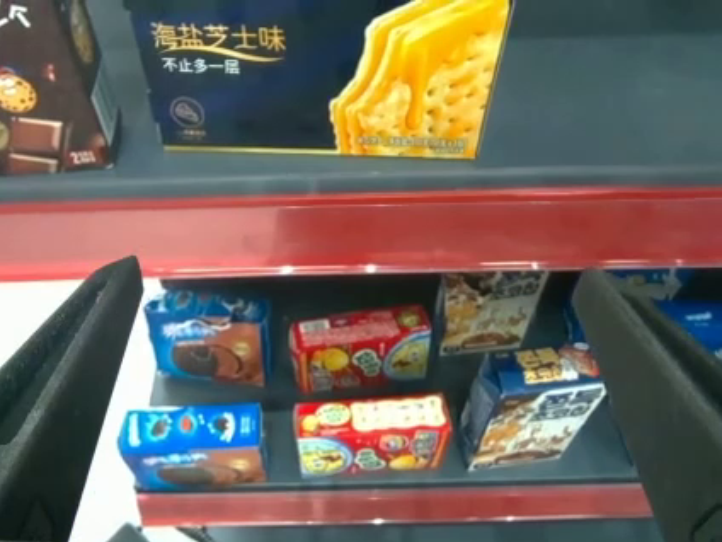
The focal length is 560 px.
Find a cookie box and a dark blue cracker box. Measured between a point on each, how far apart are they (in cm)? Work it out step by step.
Cookie box: pixel (189, 445), depth ≈ 51.0 cm
Dark blue cracker box: pixel (208, 326), depth ≈ 58.6 cm
Gap across the image ≈ 10.7 cm
Depth gap = 58.6 − 51.0 = 7.6 cm
Straight-line distance = √(gap across the image² + depth gap²) = √(10.7² + 7.6²) = 13.1 cm
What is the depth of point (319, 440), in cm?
52.4
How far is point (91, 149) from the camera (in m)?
0.27
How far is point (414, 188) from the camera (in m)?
0.27
